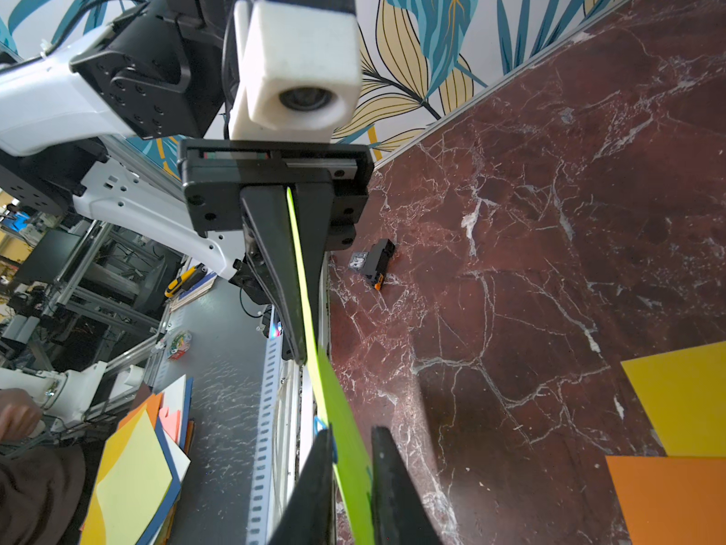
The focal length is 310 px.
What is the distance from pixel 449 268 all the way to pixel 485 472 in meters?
0.22

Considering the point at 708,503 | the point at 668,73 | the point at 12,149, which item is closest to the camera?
the point at 708,503

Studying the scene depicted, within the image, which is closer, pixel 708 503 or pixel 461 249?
pixel 708 503

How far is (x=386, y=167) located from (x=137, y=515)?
69.4 cm

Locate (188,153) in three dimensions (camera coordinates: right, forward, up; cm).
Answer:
(-8.3, 14.0, 5.2)

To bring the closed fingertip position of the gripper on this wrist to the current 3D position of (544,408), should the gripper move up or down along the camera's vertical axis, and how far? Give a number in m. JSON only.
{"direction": "down", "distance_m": 0.067}

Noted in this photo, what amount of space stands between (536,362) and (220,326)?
59.9cm

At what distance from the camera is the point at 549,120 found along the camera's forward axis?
1.427ft

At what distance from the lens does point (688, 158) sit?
1.046 feet

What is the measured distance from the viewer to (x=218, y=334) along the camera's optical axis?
2.146 ft

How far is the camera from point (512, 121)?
474 mm

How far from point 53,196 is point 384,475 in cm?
43.5

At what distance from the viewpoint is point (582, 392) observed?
281mm

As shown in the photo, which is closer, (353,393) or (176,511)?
(353,393)

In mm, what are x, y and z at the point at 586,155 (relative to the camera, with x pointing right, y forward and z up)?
(270, 382, 133)

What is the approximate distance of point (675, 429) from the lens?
0.790 feet

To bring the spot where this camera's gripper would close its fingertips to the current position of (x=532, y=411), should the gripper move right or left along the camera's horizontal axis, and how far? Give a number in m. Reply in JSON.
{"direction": "right", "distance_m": 0.161}

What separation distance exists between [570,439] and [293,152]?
1.012 feet

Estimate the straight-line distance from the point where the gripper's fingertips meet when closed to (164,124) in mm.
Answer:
236

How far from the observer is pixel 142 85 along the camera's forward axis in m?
0.19

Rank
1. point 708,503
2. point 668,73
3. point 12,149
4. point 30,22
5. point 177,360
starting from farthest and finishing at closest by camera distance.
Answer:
1. point 177,360
2. point 30,22
3. point 668,73
4. point 12,149
5. point 708,503

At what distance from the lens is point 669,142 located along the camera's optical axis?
33.6 cm

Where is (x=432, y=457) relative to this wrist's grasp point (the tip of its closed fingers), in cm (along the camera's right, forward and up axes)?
(7.5, 22.8, -13.0)

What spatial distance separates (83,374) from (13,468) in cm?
22.3

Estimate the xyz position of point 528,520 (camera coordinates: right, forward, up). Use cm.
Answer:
(13.7, 26.2, -19.2)

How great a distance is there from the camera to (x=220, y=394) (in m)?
0.55

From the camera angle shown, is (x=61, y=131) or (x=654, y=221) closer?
(x=61, y=131)
